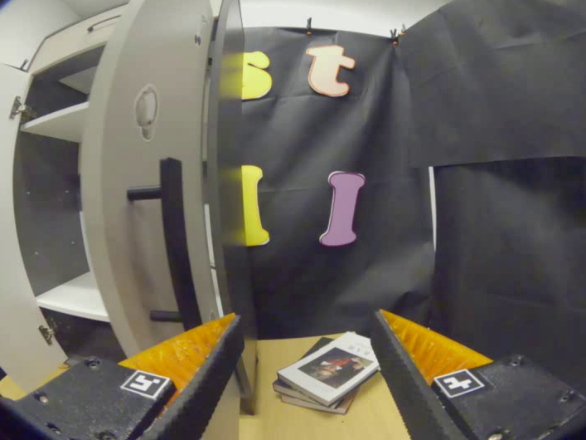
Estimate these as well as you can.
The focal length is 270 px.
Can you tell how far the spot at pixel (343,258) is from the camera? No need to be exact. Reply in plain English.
The spot at pixel (343,258) sits 96 centimetres from the camera.

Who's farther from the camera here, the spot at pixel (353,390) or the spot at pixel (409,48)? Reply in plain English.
Of the spot at pixel (353,390) and the spot at pixel (409,48), the one sitting further away is the spot at pixel (409,48).

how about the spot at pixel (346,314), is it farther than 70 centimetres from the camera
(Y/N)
Y

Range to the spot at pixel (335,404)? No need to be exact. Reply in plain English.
The z-distance from the camera to the spot at pixel (335,404) is 48 centimetres.

